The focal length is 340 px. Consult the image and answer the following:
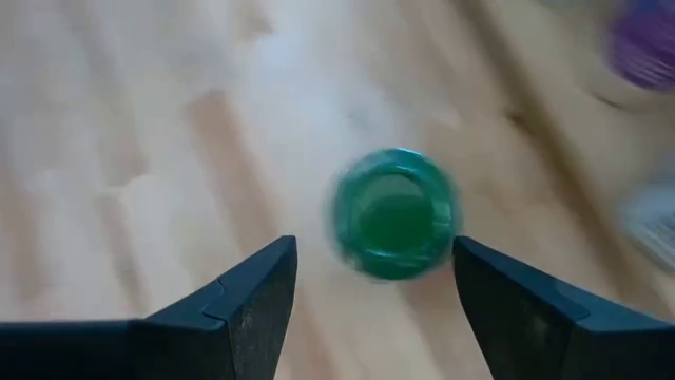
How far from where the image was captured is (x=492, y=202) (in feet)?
0.70

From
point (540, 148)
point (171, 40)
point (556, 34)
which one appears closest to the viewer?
point (556, 34)

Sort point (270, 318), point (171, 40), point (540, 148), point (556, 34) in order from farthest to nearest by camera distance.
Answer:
point (171, 40)
point (540, 148)
point (556, 34)
point (270, 318)

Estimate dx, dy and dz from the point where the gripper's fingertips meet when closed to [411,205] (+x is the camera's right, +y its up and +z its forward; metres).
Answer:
(0.014, 0.014, 0.013)

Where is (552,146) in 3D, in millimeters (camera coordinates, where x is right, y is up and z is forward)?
(130, 28, 212)

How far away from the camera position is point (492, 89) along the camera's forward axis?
8.75 inches

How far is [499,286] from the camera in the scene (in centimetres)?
7.9

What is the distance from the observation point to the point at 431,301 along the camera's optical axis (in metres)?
0.21

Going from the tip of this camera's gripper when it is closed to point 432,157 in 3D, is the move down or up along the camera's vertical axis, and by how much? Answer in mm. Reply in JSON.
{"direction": "up", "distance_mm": 40}

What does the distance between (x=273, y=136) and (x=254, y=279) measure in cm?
17.7

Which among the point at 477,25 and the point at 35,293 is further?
the point at 35,293

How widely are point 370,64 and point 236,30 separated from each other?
0.350ft

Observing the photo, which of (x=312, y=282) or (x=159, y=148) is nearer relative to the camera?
(x=312, y=282)

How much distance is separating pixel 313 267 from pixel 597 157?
0.17 meters

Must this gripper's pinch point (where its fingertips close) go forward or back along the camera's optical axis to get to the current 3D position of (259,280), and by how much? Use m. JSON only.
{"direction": "back", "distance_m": 0.035}

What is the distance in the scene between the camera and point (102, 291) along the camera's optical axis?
0.24 meters

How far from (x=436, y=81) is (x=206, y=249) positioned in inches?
7.63

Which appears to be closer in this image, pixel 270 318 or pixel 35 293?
pixel 270 318

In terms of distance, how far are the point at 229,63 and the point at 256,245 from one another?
0.14 meters

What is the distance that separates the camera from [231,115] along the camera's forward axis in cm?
24.7

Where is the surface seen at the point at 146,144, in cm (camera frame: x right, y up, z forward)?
(-14.8, 3.5, 25.5)

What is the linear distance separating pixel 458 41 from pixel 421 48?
25 millimetres

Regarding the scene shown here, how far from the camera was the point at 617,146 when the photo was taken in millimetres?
165

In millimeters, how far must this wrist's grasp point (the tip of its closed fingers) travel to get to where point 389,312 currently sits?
120

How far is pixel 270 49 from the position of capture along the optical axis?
250 millimetres

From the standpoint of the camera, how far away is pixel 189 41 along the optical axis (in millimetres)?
261

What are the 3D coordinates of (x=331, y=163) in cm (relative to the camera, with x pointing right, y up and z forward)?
(-0.8, 1.9, 23.2)
